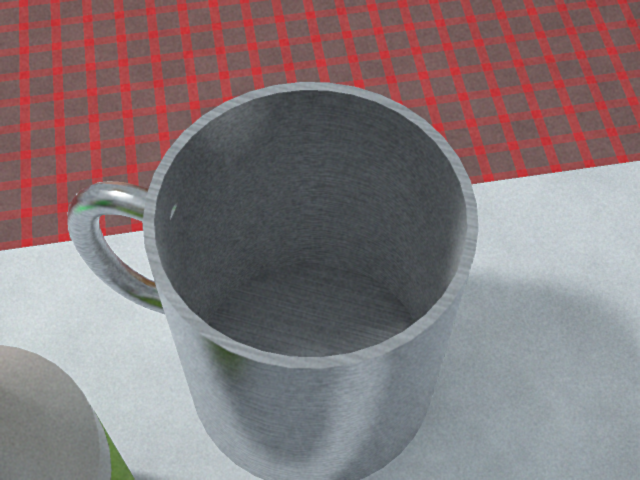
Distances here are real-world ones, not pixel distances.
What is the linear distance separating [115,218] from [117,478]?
1.173 m

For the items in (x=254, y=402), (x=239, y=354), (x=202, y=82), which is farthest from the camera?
(x=202, y=82)

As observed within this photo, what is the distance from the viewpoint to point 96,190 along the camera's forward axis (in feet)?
0.912

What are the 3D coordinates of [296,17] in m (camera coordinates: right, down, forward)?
(-0.040, -0.377, 1.592)

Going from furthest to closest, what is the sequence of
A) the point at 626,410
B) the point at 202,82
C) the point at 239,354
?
the point at 202,82 > the point at 626,410 > the point at 239,354

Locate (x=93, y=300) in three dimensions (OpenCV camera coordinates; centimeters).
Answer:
(-8.8, 2.3, 36.4)

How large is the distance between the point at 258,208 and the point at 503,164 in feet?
3.814

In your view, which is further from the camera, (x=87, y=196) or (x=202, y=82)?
(x=202, y=82)

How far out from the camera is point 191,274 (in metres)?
0.314

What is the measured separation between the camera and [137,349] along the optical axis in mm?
354

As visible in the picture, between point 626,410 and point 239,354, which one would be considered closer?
point 239,354

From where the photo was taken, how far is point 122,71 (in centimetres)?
153.2

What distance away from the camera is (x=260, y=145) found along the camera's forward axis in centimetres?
29.5

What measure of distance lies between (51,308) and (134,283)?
5.3cm

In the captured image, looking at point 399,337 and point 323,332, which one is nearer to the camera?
point 399,337

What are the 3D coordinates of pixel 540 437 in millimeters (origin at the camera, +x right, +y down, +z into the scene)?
(79, 71, 337)

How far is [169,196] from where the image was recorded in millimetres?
270

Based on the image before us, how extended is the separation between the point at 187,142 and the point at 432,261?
0.093 m

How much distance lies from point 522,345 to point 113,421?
0.154 meters

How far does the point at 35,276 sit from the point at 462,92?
48.02 inches

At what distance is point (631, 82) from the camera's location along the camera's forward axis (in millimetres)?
1524

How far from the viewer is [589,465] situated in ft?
1.089

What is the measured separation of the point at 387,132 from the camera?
0.283m
